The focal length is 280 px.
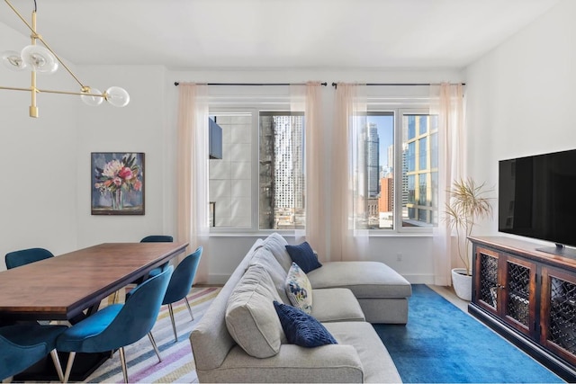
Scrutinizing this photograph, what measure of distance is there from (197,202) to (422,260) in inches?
125

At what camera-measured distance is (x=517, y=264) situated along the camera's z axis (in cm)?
239

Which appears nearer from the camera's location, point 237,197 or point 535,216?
point 535,216

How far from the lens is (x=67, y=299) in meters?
1.49

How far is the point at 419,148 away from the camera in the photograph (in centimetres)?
396

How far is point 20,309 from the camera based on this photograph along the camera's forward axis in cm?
139

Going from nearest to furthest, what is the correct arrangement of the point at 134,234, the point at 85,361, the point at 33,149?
1. the point at 85,361
2. the point at 33,149
3. the point at 134,234

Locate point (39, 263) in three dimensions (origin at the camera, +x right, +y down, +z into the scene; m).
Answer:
(-1.96, 0.56, 2.22)

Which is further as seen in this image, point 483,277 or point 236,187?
point 236,187

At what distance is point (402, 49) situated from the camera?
3320 millimetres

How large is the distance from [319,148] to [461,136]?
74.2 inches

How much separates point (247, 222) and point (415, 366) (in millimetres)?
2656

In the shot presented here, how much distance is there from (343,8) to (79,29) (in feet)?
8.78

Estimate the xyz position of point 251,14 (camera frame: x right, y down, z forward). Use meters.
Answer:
(-0.34, -1.67, 2.65)

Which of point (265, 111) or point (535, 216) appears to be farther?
point (265, 111)

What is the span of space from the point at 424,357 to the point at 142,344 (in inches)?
88.7

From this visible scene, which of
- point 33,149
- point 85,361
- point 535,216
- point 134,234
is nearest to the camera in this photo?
point 85,361

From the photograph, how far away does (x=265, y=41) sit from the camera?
10.3 feet

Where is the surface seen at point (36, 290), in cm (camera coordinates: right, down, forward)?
(-142, 56, 160)

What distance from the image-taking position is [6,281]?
1.75m

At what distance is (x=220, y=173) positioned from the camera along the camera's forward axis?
4.10 metres

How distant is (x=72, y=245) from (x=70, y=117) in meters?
1.67

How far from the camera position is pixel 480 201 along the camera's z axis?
3.36m
